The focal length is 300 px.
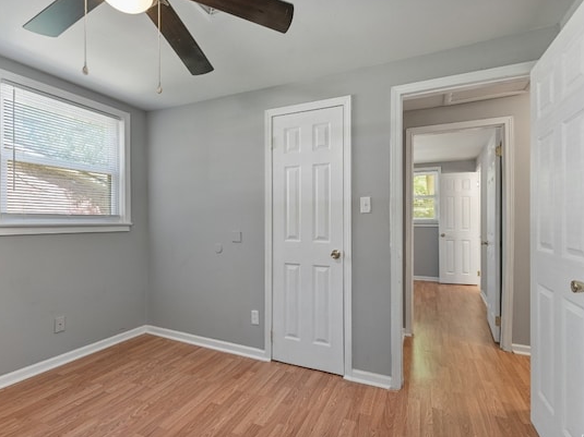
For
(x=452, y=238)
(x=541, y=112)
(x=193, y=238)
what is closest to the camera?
(x=541, y=112)

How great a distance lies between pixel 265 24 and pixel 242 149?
5.16ft

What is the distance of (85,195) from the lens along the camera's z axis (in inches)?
110

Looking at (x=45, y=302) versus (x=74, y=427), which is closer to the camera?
(x=74, y=427)

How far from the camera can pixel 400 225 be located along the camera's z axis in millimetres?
2111

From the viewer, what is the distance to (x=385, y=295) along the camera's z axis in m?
2.16

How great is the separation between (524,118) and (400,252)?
6.19 feet

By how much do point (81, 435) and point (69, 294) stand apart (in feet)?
4.21

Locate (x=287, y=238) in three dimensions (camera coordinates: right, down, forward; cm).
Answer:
(-3, 17, 253)

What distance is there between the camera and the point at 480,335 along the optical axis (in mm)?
3071

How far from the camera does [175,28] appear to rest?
1301 millimetres

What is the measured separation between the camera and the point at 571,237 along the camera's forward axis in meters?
1.26

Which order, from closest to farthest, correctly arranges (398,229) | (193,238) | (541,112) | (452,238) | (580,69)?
1. (580,69)
2. (541,112)
3. (398,229)
4. (193,238)
5. (452,238)

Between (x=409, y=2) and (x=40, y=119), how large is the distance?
2791 millimetres

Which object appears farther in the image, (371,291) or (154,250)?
(154,250)

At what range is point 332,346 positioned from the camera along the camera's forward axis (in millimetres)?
2347

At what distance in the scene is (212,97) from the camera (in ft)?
9.48

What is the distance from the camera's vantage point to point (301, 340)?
247 centimetres

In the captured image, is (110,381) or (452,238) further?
(452,238)

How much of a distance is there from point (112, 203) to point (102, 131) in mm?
696

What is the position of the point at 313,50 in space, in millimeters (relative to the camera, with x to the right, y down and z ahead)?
(153, -1153, 2040)

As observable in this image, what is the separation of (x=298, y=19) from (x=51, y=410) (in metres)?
2.86

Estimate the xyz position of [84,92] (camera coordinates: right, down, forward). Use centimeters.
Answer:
(-185, -113, 273)
